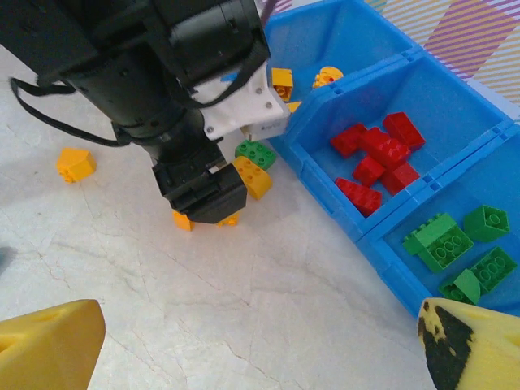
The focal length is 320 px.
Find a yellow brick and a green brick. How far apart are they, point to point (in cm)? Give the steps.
Yellow brick: pixel (257, 180), depth: about 41.3 cm
Green brick: pixel (486, 223), depth: about 40.2 cm
Difference in the image plane: about 29.6 cm
Depth difference = 41.3 - 40.2 = 1.1 cm
Total distance = sqrt(difference in the image plane^2 + depth difference^2) = sqrt(29.6^2 + 1.1^2) = 29.6 cm
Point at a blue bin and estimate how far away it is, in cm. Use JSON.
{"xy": [486, 179], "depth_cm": 43.5}
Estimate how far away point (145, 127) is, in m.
0.229
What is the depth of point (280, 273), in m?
0.377
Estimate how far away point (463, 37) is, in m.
0.461
